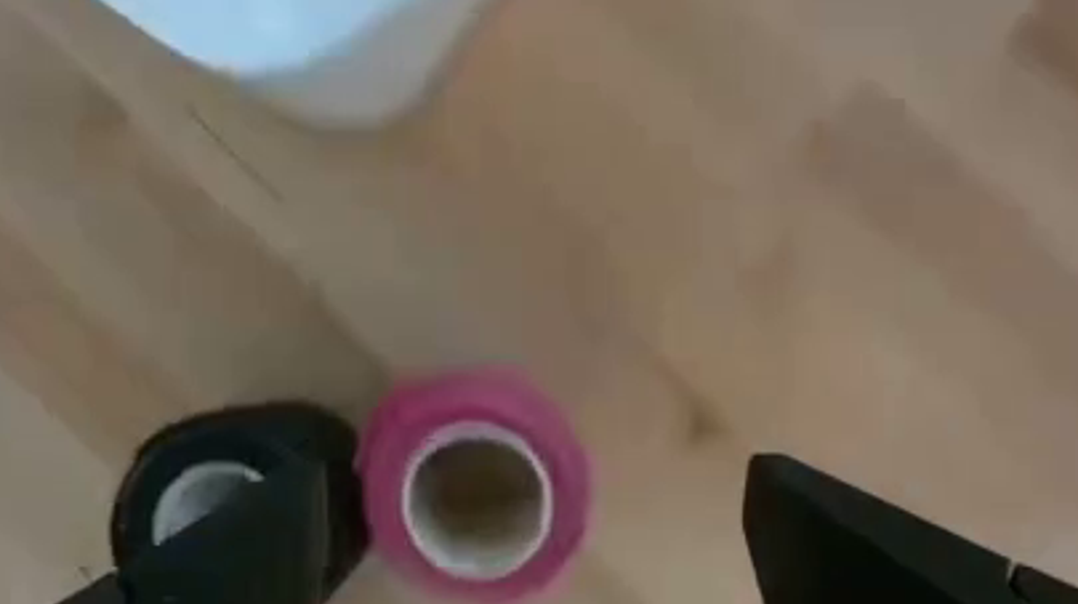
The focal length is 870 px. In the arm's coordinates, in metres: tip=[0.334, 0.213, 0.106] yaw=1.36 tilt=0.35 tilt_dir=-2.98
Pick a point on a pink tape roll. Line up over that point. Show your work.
Pink tape roll: at (475, 485)
Going straight down, the gripper lands at: (571, 440)
Gap right in the image ≈ -0.025 m
Gap up in the image ≈ -0.017 m
Image right, in the arm's axes = (cos(yaw), sin(yaw)) = (cos(1.36), sin(1.36)) = (0.209, 0.978)
Image up, in the arm's axes = (-sin(yaw), cos(yaw)) = (-0.978, 0.209)
Move = gap right × image right + gap up × image up = -0.025 × (0.209, 0.978) + (-0.017) × (-0.978, 0.209) = (0.011, -0.028) m
Goal = tip + move = (0.334, 0.213) + (0.011, -0.028) = (0.345, 0.185) m
Length of the move = √(0.011² + (-0.028)²) = 0.030 m
Lined up before the move (within 0.02 m)? 0.030 ≥ 0.02, so no
